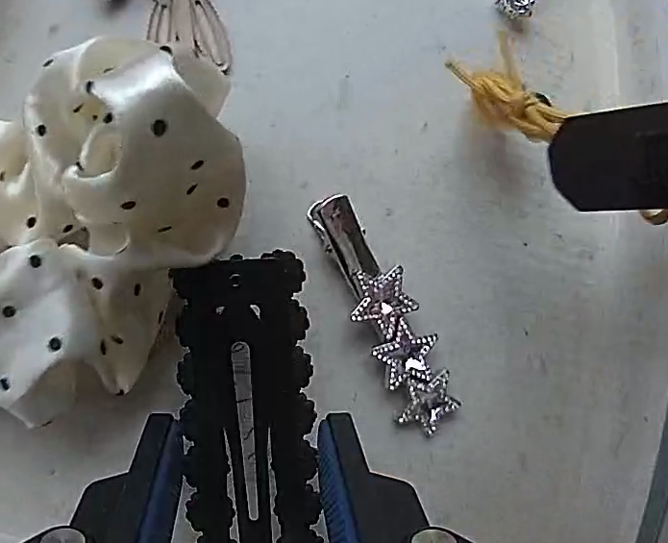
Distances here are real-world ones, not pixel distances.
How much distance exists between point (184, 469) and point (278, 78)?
0.326 ft

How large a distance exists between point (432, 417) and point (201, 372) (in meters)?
0.062

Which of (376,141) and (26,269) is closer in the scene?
(26,269)

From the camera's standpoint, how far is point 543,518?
0.156 meters

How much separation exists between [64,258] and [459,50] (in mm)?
124

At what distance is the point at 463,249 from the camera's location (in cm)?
15.6

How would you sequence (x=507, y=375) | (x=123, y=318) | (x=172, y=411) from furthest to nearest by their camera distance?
(x=507, y=375), (x=172, y=411), (x=123, y=318)

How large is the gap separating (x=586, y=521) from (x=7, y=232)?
172 mm

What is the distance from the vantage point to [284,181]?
14.7 centimetres

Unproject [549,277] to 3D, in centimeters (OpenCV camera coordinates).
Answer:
(6.2, 0.2, 16.2)

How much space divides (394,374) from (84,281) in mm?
79

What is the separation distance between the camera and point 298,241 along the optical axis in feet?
0.478

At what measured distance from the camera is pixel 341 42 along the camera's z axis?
0.506ft

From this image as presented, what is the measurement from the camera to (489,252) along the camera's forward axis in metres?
0.158

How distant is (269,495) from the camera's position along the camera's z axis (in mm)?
120

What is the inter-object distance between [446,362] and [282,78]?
3.36 inches

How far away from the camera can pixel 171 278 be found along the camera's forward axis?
0.395 feet

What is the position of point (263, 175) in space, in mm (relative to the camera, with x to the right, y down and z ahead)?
(-17, -24, 146)

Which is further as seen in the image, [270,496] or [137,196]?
[270,496]

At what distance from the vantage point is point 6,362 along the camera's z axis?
9.5 centimetres

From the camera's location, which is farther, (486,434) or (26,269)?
(486,434)

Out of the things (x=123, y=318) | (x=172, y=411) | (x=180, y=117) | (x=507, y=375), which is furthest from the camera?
(x=507, y=375)

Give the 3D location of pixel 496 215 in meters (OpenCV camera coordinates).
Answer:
(0.045, -0.015, 0.160)
